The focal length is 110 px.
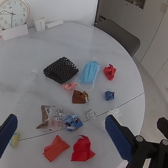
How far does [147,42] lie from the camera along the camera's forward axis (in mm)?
1596

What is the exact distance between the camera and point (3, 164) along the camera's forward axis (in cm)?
21.0

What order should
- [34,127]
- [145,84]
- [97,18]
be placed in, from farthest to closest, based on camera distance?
[97,18] > [145,84] > [34,127]

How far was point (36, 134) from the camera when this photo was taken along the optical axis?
30.8 centimetres

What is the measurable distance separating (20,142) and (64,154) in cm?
15.3

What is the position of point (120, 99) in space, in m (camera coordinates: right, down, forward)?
(0.161, 0.065, 0.454)

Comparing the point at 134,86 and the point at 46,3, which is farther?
the point at 46,3

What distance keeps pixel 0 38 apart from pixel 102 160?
974 mm

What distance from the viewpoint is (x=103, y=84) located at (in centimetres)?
48.4

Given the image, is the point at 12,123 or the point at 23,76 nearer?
the point at 12,123

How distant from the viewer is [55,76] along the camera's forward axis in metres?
0.426

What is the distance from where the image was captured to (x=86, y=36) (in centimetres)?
71.3

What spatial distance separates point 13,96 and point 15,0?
2.160ft

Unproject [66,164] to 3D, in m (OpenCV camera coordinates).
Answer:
(-0.043, 0.255, 0.272)

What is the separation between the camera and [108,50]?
656mm

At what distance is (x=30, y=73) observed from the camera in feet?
1.473

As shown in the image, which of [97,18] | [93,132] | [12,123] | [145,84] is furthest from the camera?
[97,18]

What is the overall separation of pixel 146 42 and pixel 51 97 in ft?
6.331

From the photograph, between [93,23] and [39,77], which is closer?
[39,77]

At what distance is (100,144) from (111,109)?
0.457 feet

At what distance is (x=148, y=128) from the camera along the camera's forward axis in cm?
119.7

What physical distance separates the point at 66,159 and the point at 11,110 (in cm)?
27.0

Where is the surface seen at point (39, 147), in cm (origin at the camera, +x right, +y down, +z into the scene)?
(-13.6, 20.9, 28.4)
